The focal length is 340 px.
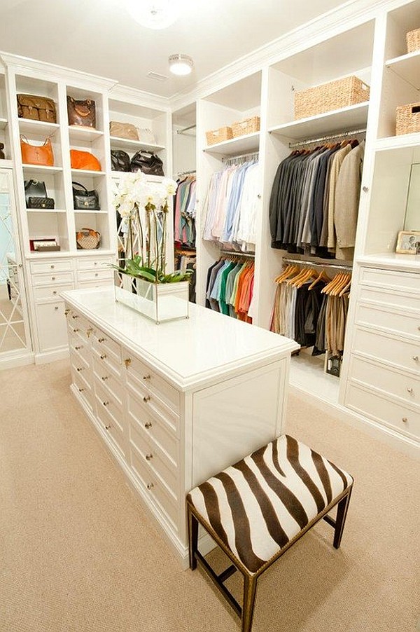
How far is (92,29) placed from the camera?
226 centimetres

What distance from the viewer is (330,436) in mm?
2211

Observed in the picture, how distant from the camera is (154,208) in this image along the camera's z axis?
1678mm

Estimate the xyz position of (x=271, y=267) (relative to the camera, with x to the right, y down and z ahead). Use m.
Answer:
(0.53, -0.42, 2.91)

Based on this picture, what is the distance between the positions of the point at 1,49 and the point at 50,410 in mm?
2772

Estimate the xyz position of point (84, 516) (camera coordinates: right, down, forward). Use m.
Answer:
(-0.60, 0.96, 1.62)

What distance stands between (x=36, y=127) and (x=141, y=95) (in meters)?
1.11

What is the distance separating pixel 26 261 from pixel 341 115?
9.21 feet

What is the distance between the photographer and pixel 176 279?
1.72 m

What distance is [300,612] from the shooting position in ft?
3.99

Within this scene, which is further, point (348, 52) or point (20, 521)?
point (348, 52)

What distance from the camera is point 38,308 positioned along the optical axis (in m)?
3.18

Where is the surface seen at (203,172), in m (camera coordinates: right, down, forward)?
(-0.07, -1.43, 3.36)

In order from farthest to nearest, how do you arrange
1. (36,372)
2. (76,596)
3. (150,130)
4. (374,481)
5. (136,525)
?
(150,130)
(36,372)
(374,481)
(136,525)
(76,596)

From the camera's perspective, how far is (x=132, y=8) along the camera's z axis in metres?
1.71

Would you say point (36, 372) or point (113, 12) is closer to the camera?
point (113, 12)

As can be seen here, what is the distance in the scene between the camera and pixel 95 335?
1913 mm

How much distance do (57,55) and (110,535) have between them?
3.35 m

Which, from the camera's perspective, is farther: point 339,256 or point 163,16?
point 339,256

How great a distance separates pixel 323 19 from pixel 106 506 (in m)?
3.10

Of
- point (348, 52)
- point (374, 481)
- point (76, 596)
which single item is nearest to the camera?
point (76, 596)

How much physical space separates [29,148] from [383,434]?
11.9ft

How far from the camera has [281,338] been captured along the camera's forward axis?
5.01 ft
